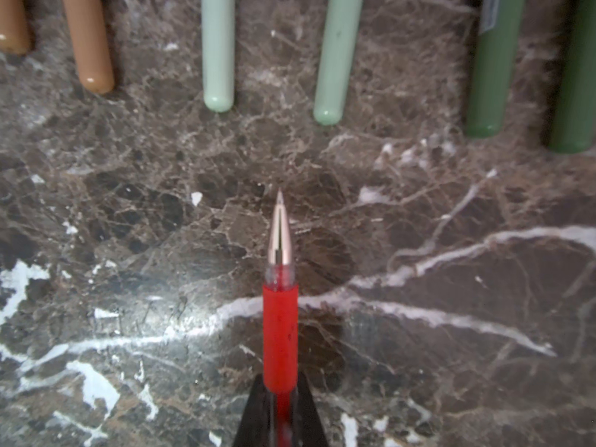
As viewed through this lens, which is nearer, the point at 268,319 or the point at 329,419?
the point at 268,319

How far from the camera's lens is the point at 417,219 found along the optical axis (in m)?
0.103

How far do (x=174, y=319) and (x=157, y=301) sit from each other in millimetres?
10

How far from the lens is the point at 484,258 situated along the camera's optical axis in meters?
0.107

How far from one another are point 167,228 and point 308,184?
0.058m

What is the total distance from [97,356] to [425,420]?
14.6 cm

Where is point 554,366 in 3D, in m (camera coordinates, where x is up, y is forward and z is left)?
(-0.057, 0.117, -0.108)

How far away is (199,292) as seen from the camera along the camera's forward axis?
10.0 centimetres

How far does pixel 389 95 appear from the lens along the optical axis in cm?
9.5

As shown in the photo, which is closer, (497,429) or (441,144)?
(441,144)

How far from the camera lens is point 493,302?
11.0 cm

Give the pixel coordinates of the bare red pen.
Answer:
(281, 325)

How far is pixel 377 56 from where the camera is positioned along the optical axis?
0.304ft

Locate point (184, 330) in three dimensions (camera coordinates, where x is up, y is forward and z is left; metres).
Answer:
(-0.042, 0.102, 0.048)

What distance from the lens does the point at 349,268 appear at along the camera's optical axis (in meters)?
0.103

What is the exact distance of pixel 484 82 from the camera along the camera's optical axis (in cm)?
9.1
